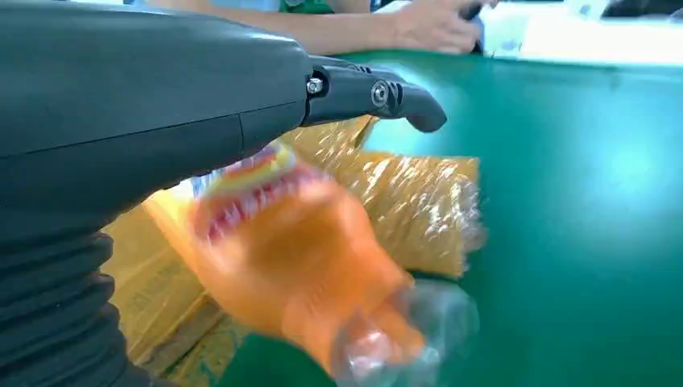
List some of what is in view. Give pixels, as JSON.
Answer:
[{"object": "bottle", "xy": [299, 267]}]

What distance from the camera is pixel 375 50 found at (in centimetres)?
51.1
